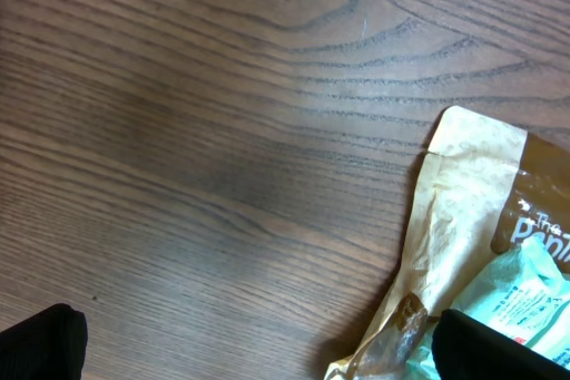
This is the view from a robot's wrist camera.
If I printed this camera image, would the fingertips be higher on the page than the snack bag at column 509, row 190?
No.

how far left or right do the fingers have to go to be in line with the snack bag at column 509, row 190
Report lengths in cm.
My estimate is 13.5cm right.

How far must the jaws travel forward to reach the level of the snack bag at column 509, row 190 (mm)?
Roughly 101mm ahead of the tips.

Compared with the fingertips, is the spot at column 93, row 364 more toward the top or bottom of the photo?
The spot at column 93, row 364 is nearer the bottom of the photo than the fingertips.

